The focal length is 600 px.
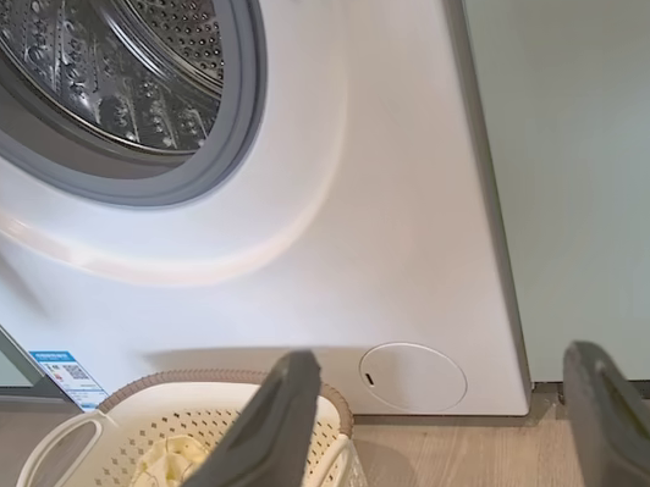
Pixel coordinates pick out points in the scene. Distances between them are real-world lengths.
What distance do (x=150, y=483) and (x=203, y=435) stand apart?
9.4 cm

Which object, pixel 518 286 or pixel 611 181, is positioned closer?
pixel 611 181

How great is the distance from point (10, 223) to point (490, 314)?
1.575 feet

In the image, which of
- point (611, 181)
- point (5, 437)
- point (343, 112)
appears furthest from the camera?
point (5, 437)

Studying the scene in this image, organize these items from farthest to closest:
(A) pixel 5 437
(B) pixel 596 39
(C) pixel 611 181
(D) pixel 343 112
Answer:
(A) pixel 5 437, (D) pixel 343 112, (C) pixel 611 181, (B) pixel 596 39

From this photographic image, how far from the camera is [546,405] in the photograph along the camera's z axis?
609 millimetres

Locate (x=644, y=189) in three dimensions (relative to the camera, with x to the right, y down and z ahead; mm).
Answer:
(225, -39, 399)

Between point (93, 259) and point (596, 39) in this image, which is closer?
point (596, 39)

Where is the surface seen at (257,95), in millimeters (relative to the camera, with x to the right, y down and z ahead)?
(-49, -111, 485)

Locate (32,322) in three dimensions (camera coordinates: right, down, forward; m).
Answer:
(-0.330, 0.093, 0.755)

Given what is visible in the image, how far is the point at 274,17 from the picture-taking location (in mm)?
438

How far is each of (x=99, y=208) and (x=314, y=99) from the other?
26.8 cm

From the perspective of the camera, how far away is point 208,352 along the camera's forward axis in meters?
0.68

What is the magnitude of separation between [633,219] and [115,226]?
47.4cm

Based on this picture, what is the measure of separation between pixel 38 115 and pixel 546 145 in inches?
18.57

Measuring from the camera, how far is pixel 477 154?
0.43 meters

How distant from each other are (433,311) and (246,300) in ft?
0.61

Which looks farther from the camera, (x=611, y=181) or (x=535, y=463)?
(x=535, y=463)

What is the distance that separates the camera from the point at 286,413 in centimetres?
9.2

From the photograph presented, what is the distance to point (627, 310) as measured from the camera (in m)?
0.47

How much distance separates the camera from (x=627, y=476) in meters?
0.07

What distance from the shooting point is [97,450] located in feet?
2.08

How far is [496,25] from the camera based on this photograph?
14.56 inches
